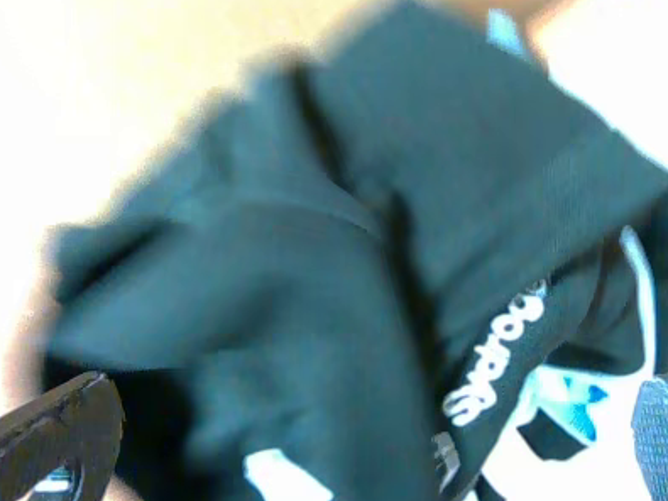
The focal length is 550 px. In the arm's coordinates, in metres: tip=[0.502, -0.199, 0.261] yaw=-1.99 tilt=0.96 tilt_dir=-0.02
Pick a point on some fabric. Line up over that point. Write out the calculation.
Fabric: at (398, 190)
Where the gripper would land: (497, 420)
Gap right in the image ≈ -0.020 m
Gap up in the image ≈ 0.068 m
Image right, in the arm's axes = (cos(yaw), sin(yaw)) = (cos(-1.99), sin(-1.99)) = (-0.407, -0.913)
Image up, in the arm's axes = (-sin(yaw), cos(yaw)) = (0.913, -0.407)
Move = gap right × image right + gap up × image up = -0.020 × (-0.407, -0.913) + 0.068 × (0.913, -0.407) = (0.070, -0.009) m
New position = tip + move = (0.502, -0.199) + (0.070, -0.009) = (0.572, -0.208) m
Length of the move = √(0.070² + (-0.009)²) = 0.071 m
Lined up before the move (within 0.02 m)? 0.071 ≥ 0.02, so no
